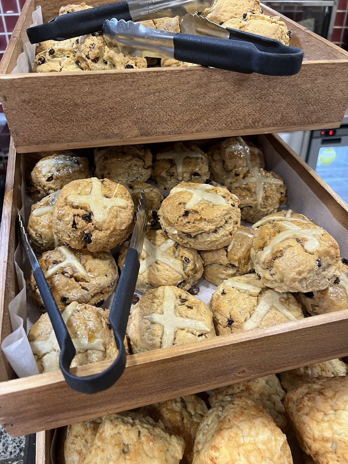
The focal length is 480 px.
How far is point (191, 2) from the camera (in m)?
0.52
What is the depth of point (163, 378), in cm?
41.3
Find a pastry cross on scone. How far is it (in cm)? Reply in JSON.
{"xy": [76, 342], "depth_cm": 42.7}
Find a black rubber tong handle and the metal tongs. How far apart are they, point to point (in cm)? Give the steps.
Black rubber tong handle: pixel (239, 53), depth ≈ 41.3 cm
Metal tongs: pixel (114, 314), depth ≈ 37.0 cm
Offset in the image plane ≈ 23.8 cm
Depth offset = 41.3 − 37.0 = 4.3 cm
Total distance = √(offset in the image plane² + depth offset²) = √(23.8² + 4.3²) = 24.2 cm
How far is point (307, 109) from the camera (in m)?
0.50
